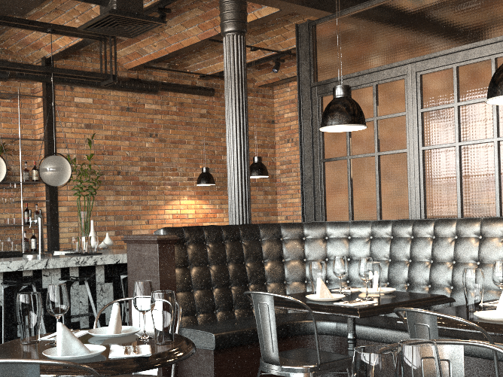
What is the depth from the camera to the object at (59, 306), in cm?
276.5
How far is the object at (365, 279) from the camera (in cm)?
385.8
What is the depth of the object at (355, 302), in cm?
373.4
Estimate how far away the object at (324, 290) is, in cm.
394.4
